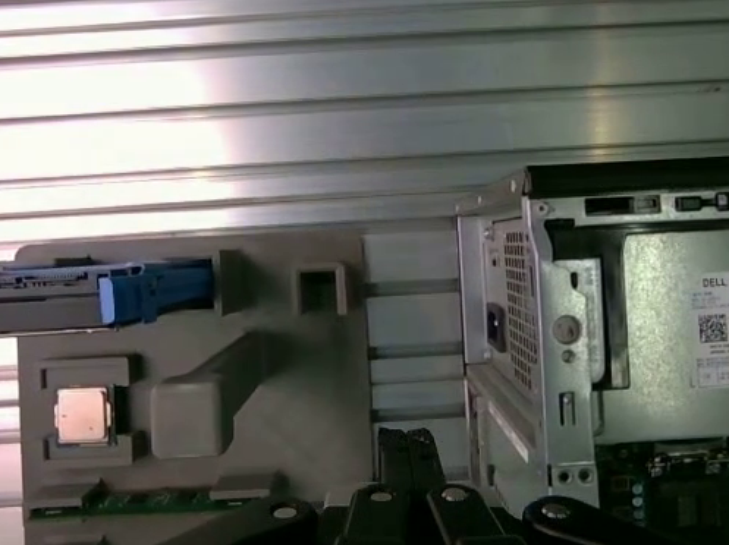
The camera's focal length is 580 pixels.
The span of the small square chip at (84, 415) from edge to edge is thirty-three millimetres.
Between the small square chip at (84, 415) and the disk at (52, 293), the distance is one hundred sixty-six millimetres.
